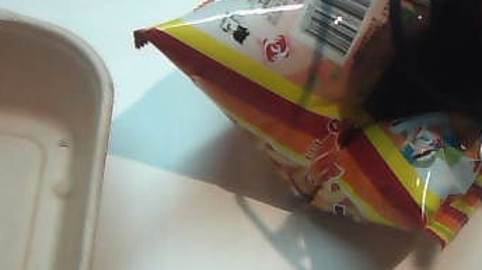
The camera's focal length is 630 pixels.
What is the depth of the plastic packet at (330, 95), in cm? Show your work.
True size ≈ 7.7 cm
Edges: (270, 160), (388, 33)
Apparent size = √((388 - 270)² + (160 - 33)²) = 173 px
Distance = focal length × true size / apparent size = 630 × 7.7 / 173 = 28.0 cm
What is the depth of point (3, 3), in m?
0.338
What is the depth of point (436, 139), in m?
0.263
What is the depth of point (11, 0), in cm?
34.0
